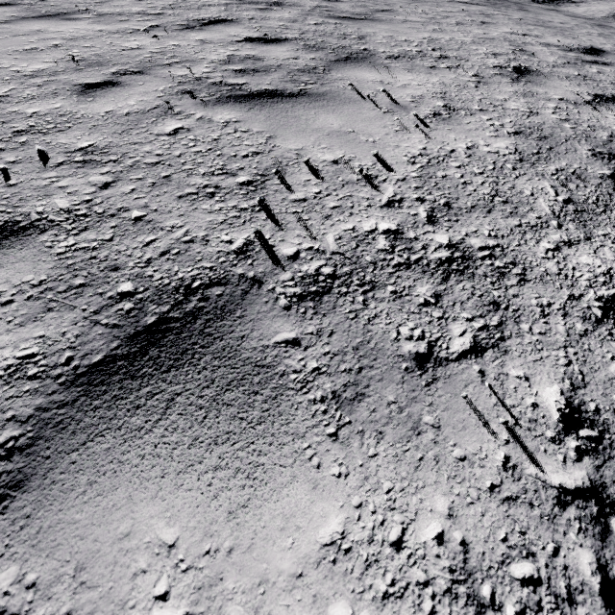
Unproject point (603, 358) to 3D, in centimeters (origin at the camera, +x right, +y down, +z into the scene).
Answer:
(116, 20, 121)

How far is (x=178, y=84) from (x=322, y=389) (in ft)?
10.1

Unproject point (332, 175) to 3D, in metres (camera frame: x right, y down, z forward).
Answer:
(0.16, -0.83, 1.94)

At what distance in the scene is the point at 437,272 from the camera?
146cm

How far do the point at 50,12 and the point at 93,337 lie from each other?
5.92m

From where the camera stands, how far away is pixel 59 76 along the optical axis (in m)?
2.70

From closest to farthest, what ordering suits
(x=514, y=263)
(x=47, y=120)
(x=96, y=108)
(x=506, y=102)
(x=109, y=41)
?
(x=514, y=263)
(x=47, y=120)
(x=96, y=108)
(x=506, y=102)
(x=109, y=41)

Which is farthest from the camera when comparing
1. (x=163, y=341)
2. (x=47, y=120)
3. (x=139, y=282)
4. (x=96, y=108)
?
(x=96, y=108)

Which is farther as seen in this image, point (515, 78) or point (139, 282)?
point (515, 78)

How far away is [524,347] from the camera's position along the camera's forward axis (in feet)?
4.00

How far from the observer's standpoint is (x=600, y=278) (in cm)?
149

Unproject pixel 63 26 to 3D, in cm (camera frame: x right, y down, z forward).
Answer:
(-303, -349, 382)

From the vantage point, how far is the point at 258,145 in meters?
2.12

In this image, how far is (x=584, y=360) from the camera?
120cm

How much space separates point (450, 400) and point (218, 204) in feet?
4.79

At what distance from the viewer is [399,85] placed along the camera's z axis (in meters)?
3.16

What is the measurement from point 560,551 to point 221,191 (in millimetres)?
1993

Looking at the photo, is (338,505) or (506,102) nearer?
(338,505)

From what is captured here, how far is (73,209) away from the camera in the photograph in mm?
1582

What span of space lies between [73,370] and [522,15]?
43.6ft

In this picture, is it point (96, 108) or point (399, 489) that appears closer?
point (399, 489)

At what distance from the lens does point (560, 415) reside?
1.06 m

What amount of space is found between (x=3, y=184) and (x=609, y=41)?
1157 centimetres
